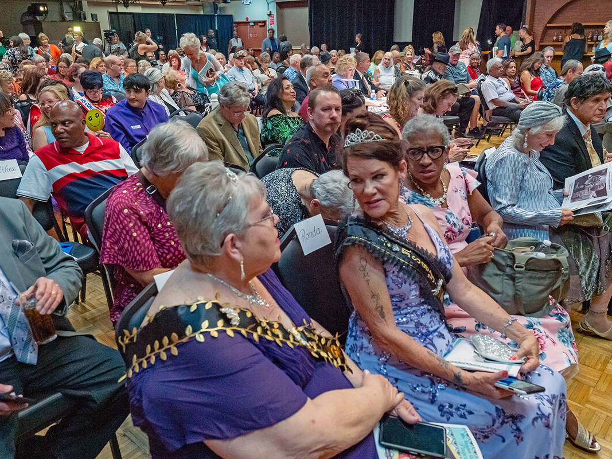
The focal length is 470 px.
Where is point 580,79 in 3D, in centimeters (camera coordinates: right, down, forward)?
(169, -92, 285)

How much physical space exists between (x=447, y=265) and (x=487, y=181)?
108 centimetres

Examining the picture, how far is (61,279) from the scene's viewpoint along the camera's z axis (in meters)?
1.76

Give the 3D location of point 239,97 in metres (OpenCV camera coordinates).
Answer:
(-0.51, -1.00, 3.61)

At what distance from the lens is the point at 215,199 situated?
3.67 feet

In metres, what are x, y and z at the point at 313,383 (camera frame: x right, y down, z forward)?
(0.02, 0.39, 1.18)

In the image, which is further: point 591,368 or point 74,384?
point 591,368

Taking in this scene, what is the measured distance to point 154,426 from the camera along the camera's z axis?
39.6 inches

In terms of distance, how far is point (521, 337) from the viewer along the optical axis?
65.9 inches

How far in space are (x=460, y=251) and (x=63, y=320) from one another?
1668 mm

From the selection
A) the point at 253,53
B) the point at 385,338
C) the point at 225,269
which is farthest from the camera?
the point at 253,53

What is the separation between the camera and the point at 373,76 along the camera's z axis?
8978 millimetres

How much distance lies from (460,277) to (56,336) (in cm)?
149

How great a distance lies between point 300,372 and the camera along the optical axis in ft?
3.77

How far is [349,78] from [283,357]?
6.11m

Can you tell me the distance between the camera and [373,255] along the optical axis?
58.0 inches

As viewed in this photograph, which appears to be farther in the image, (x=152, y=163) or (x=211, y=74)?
(x=211, y=74)

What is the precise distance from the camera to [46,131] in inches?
130

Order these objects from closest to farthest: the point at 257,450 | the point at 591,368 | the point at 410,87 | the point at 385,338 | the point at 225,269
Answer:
1. the point at 257,450
2. the point at 225,269
3. the point at 385,338
4. the point at 591,368
5. the point at 410,87

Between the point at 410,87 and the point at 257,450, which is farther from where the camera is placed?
the point at 410,87

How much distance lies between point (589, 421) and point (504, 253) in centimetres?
87

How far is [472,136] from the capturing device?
739 centimetres

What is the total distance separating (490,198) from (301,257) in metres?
1.31
